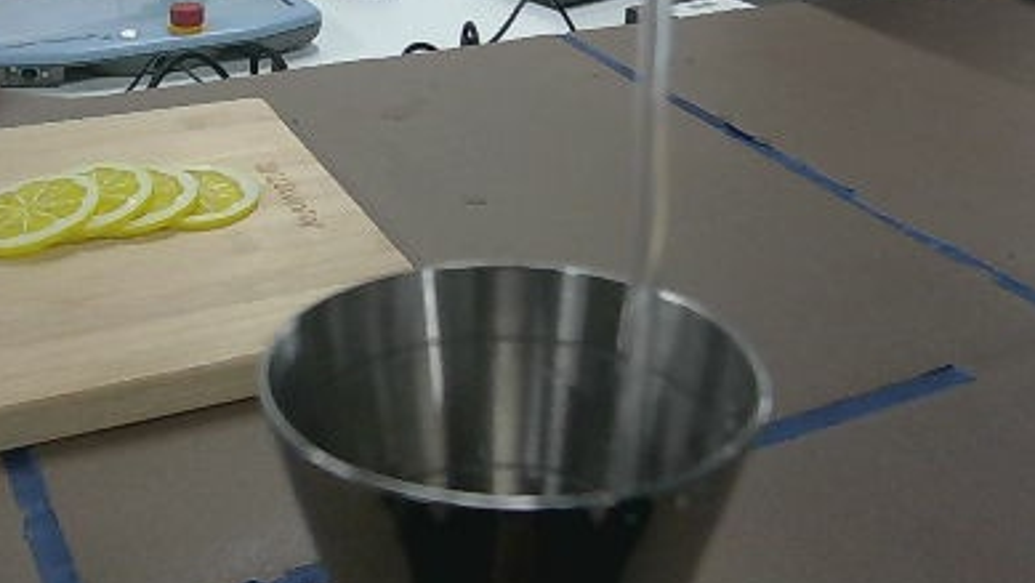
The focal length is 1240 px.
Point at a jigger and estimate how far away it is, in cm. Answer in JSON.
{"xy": [512, 461], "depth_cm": 16.2}
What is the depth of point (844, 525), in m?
0.377
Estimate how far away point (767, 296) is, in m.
0.506
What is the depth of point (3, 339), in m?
0.431
